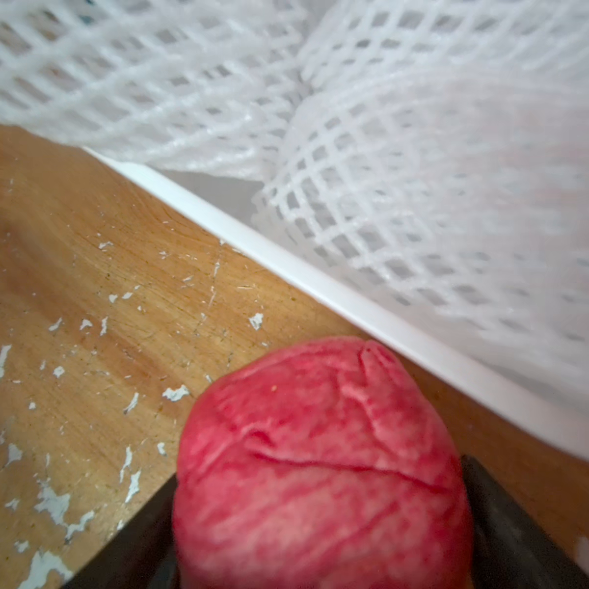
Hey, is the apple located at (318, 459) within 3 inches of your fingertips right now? Yep.
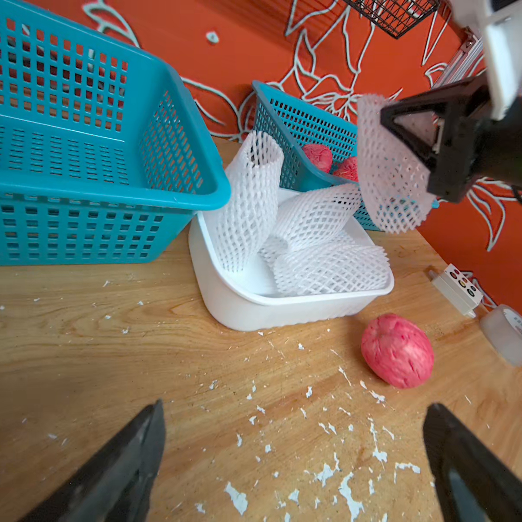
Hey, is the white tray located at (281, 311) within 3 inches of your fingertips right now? Nope.
